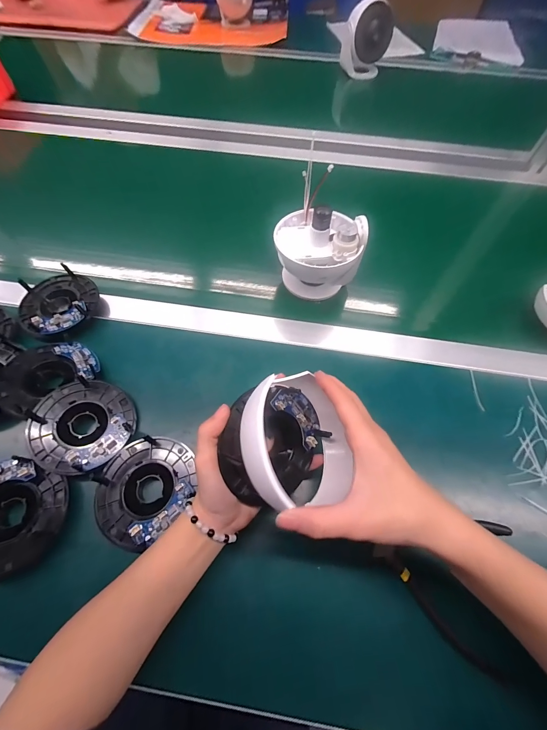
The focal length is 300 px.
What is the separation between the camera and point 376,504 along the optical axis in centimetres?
19.3

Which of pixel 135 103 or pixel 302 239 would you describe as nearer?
pixel 302 239

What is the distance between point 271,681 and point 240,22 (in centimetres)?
153.1

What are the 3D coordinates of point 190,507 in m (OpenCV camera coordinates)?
(-0.069, 0.117, 0.245)

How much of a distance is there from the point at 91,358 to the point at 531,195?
0.955m

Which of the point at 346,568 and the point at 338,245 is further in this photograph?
the point at 338,245

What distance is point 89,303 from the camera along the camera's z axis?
1.332 feet

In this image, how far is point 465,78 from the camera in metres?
0.807

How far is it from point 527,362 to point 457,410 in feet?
0.463

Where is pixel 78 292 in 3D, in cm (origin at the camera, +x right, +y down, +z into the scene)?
(-27.2, -10.2, 41.6)

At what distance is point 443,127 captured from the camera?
89.9 cm

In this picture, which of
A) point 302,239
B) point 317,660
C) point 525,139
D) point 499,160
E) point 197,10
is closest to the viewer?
point 317,660

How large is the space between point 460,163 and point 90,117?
84.3 centimetres

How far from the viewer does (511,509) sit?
1.037 ft

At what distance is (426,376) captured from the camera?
1.264ft

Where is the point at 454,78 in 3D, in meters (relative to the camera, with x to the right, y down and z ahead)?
(0.489, -0.776, 0.808)

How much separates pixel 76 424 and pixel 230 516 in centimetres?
20.8

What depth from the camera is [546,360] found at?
0.409 meters

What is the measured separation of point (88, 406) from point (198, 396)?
12.2cm

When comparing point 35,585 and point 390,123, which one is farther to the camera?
point 390,123

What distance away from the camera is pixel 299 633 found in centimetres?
27.0

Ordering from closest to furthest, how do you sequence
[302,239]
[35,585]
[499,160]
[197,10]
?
[35,585], [302,239], [499,160], [197,10]

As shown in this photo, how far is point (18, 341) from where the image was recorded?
0.375m
